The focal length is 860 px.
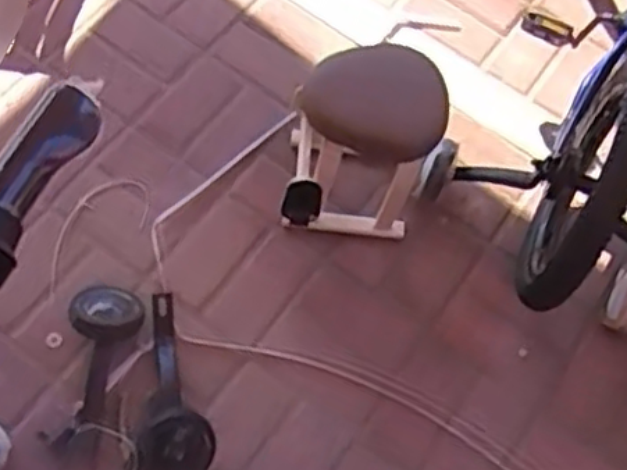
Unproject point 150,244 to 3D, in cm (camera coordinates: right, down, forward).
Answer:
(-26.1, 1.5, 136.5)

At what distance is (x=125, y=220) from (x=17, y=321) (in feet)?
0.765

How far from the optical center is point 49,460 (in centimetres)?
121.0

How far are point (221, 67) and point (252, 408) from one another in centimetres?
62.4

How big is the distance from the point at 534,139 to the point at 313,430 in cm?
68.1

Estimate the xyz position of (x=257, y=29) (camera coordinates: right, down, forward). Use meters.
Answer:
(-0.105, -0.385, 1.596)

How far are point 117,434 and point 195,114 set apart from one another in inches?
22.77

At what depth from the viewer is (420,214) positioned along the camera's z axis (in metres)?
1.474

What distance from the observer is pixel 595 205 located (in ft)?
4.071

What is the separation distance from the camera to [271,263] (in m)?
1.444

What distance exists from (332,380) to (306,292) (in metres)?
0.176

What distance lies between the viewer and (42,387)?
1.258 m

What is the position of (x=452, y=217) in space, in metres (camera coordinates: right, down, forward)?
(0.239, -0.030, 1.483)

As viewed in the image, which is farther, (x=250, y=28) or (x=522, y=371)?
(x=250, y=28)

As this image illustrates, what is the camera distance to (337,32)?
1638 millimetres

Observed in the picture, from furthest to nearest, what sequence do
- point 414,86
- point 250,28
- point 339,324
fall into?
point 250,28
point 339,324
point 414,86

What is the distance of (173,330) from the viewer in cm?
130.8

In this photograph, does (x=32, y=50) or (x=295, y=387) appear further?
(x=32, y=50)

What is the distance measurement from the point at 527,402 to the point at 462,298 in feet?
0.621

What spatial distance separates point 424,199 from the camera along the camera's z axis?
57.73 inches

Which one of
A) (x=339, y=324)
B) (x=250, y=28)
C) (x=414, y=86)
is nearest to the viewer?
(x=414, y=86)

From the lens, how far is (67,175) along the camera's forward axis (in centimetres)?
140.1

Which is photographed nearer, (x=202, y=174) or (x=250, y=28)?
(x=202, y=174)
